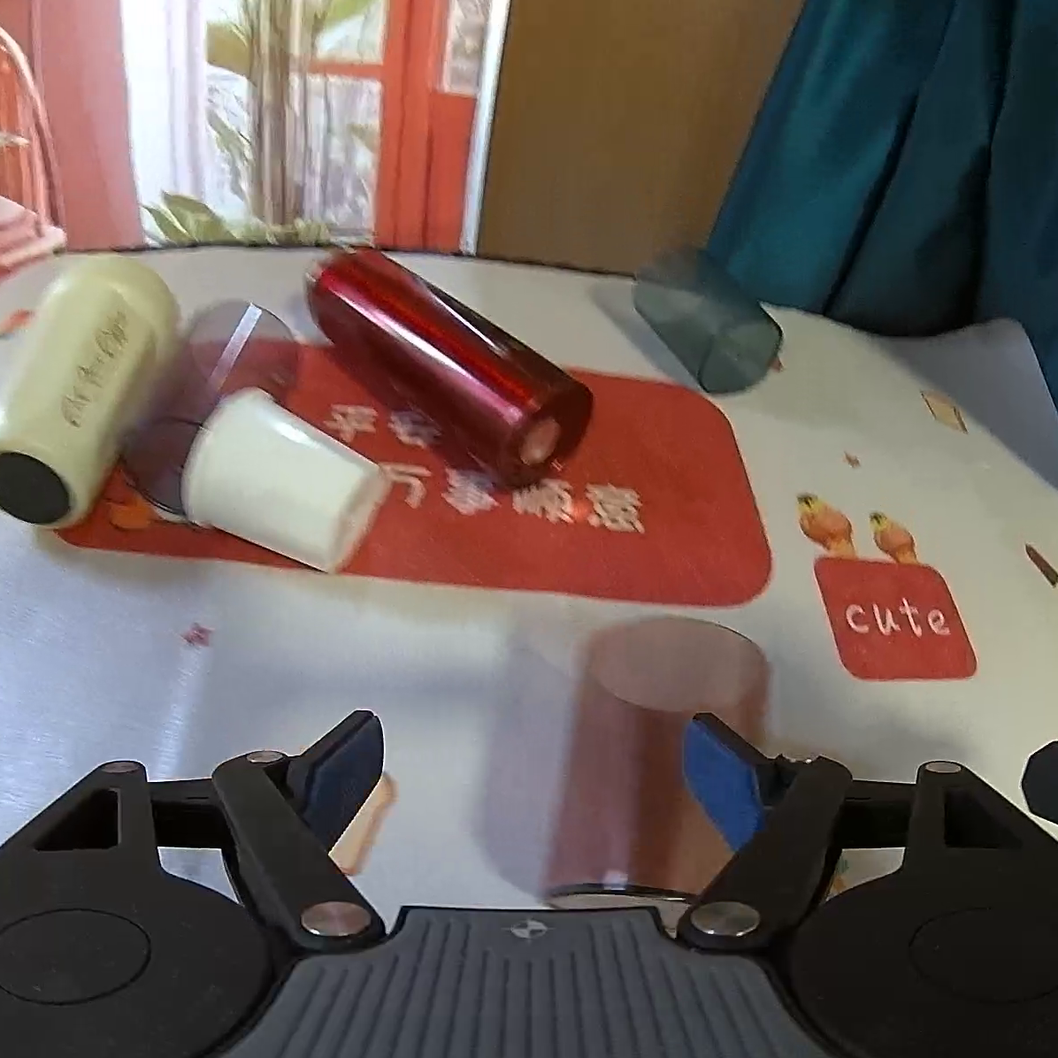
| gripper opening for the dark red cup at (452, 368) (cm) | 5.8 |
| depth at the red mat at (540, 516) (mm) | 316 |
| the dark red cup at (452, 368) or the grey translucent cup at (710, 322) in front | dark red cup |
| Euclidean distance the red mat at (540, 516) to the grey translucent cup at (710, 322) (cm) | 17.1 |
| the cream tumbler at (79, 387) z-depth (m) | 0.243 |
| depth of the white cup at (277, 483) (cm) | 24.1 |
